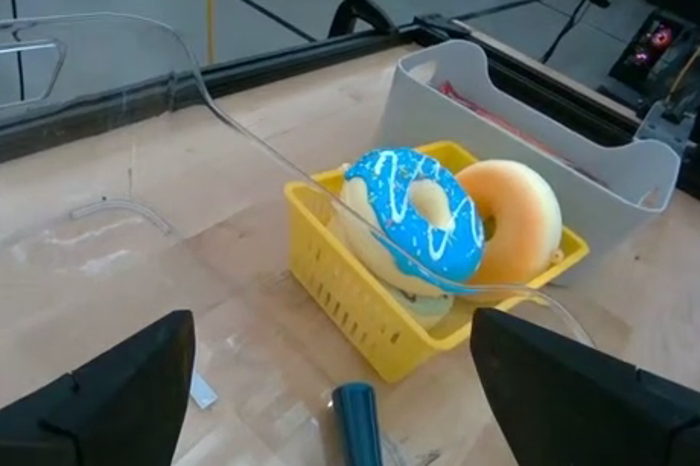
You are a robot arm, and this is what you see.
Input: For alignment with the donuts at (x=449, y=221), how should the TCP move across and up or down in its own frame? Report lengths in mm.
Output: Right by 73 mm, down by 22 mm
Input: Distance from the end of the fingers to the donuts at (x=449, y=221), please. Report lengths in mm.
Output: Roughly 164 mm
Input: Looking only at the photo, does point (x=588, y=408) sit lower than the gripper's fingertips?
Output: Yes
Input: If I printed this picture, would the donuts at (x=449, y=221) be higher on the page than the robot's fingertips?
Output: Yes
